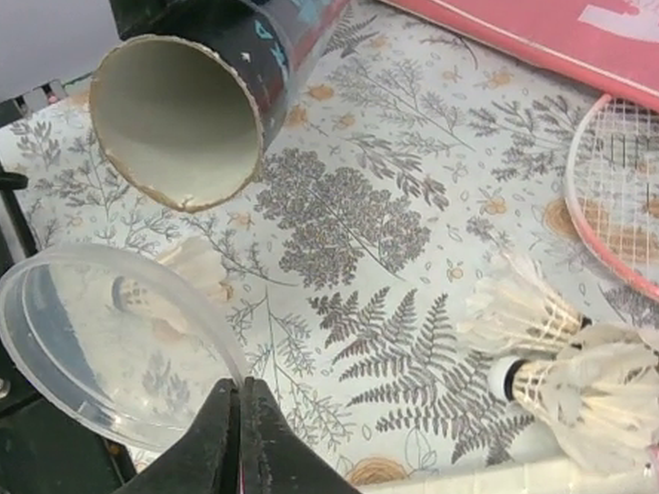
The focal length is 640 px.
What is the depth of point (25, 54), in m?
0.67
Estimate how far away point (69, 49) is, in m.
0.69
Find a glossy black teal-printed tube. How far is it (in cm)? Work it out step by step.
Location: (193, 92)
Opposite edges: (152, 33), (288, 108)
Span in the image = √((288 - 152)² + (108 - 33)²) = 155 px
Physical span ≈ 5.9 cm
Depth = focal length × physical span / span in the image = 640 × 5.9 / 155 = 24.4 cm
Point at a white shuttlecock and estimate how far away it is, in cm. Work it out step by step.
Location: (524, 322)
Opposite edges: (481, 352), (548, 285)
Span in the image = √((548 - 481)² + (352 - 285)²) = 95 px
Physical span ≈ 5.3 cm
Depth = focal length × physical span / span in the image = 640 × 5.3 / 95 = 35.7 cm
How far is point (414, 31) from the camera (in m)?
0.58
